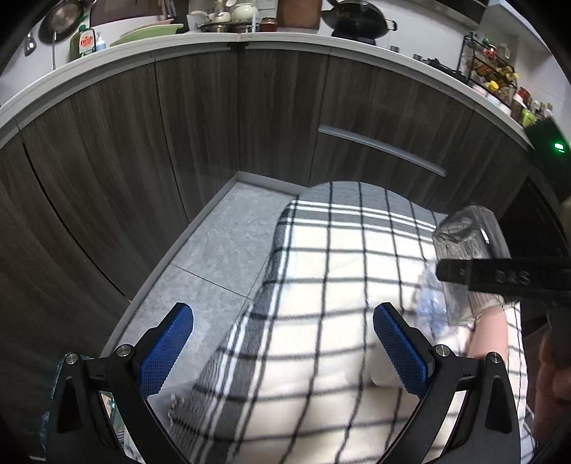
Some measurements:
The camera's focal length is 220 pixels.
<question>Which is the far one, the point at (x=138, y=125) or the point at (x=279, y=338)? Format: JSON</question>
<answer>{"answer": "point at (x=138, y=125)"}</answer>
<question>Which is the far one, the point at (x=195, y=312) or the point at (x=225, y=258)? Format: JSON</question>
<answer>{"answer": "point at (x=225, y=258)"}</answer>
<question>Which is the far one, the point at (x=174, y=97) or the point at (x=202, y=144)? Format: JSON</question>
<answer>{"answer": "point at (x=202, y=144)"}</answer>
